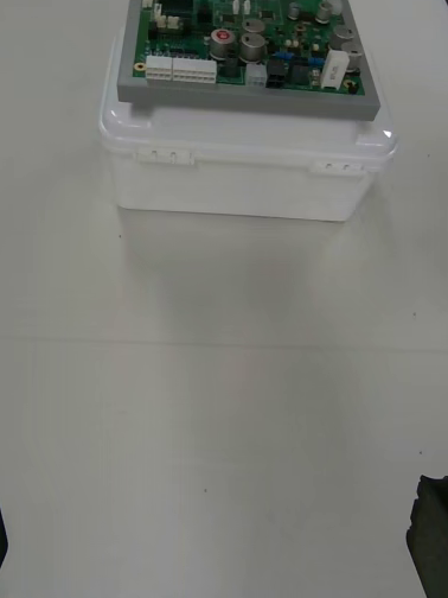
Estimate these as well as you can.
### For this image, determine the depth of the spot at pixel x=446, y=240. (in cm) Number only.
48.1

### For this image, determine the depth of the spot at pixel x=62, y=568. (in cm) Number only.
30.6

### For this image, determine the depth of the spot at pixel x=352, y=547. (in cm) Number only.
33.3

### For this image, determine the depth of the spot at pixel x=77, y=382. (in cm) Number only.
36.5

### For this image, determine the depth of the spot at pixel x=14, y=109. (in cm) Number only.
49.8

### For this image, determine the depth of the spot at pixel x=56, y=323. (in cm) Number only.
38.6

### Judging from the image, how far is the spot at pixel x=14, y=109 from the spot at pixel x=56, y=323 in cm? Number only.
26.9

